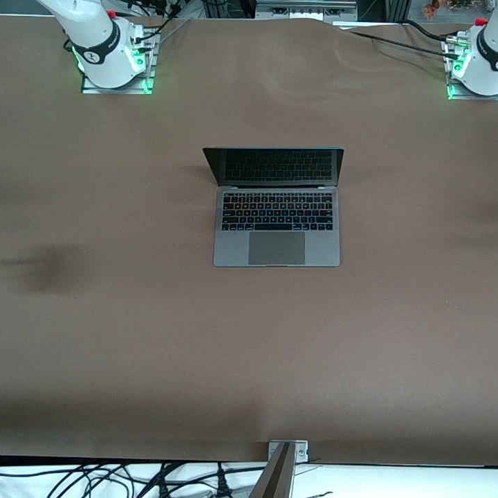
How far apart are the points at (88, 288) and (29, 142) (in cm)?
45.5
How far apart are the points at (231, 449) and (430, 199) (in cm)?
75.8
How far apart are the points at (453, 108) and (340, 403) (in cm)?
83.3
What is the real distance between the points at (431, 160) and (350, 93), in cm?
29.2
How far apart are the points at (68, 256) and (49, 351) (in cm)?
22.7
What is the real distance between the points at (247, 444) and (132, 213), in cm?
61.9
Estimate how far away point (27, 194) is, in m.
1.156
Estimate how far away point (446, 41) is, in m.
1.293
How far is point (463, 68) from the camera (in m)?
1.231
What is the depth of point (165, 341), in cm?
103.5
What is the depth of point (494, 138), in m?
1.208
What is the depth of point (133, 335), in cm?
103.9
